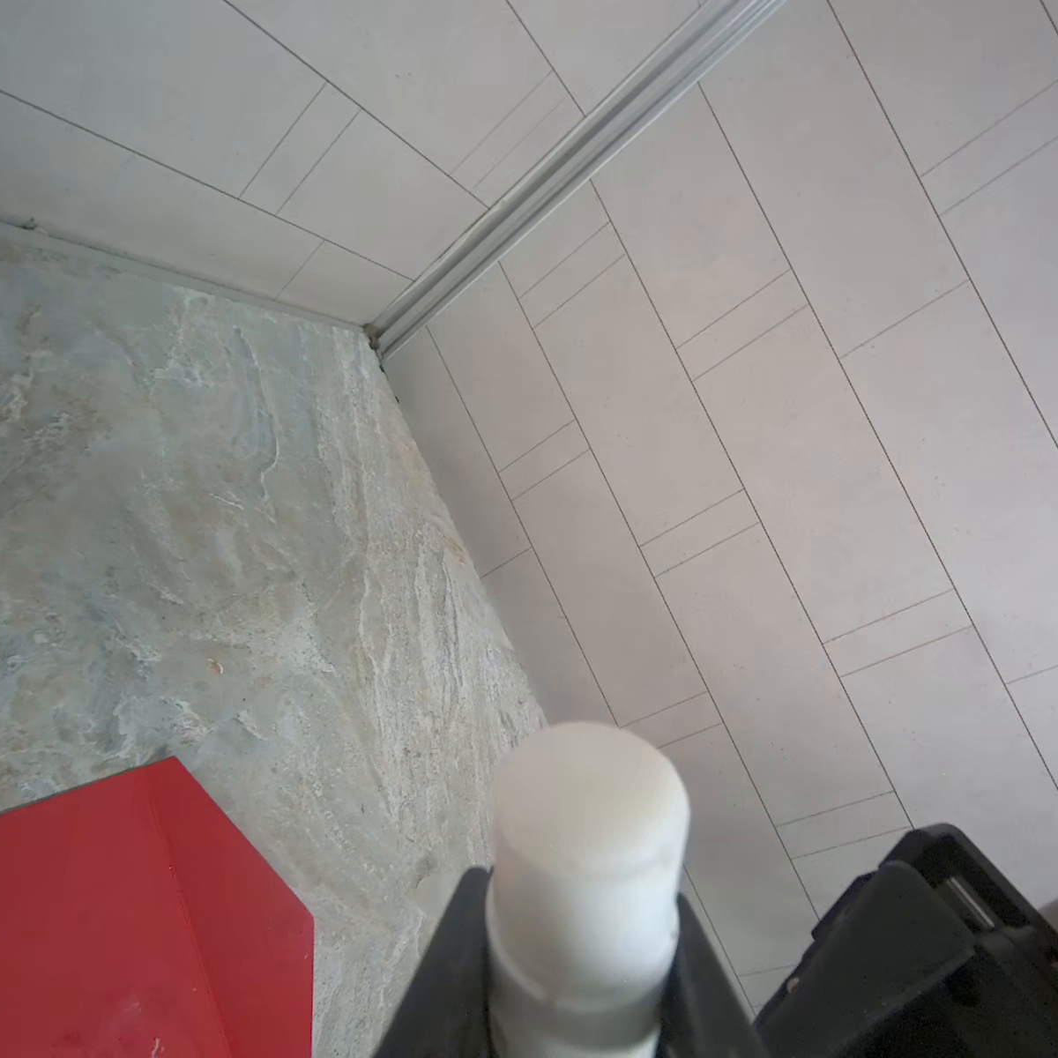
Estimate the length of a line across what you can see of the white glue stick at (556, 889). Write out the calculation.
Real size ~ 2.2 cm
Opposite edges: (488, 886), (677, 897)
Size in the image = sqrt((677 - 488)**2 + (897 - 886)**2) = 189 px
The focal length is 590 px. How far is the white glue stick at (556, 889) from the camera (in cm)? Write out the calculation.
Depth = focal length * real size / size in the image = 590 * 2.2 / 189 = 6.9 cm
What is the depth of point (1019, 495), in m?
0.545
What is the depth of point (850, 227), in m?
0.566
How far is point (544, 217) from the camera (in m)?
0.676
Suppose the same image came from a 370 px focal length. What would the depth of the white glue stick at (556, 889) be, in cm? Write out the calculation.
Depth = focal length * real size / size in the image = 370 * 2.2 / 189 = 4.3 cm
